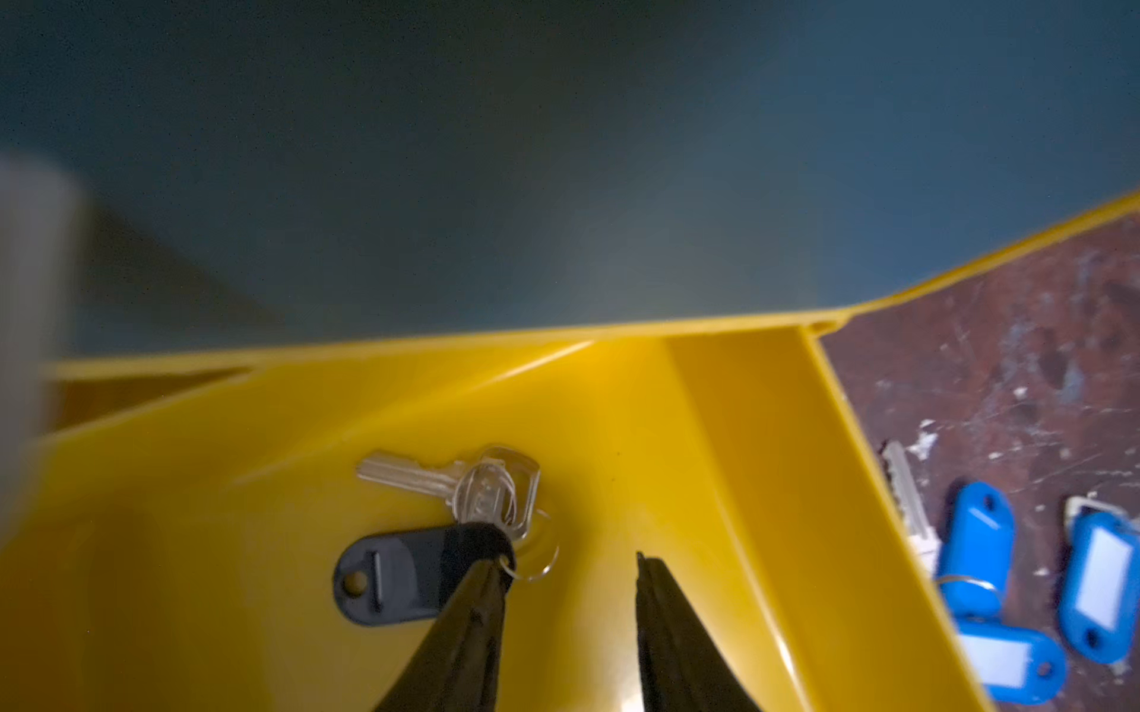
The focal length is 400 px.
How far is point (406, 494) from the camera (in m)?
0.120
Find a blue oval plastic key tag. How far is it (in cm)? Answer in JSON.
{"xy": [975, 562], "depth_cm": 13.5}
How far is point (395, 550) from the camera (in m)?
0.113
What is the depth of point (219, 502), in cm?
11.5
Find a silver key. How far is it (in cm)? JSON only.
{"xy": [904, 488], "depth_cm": 14.3}
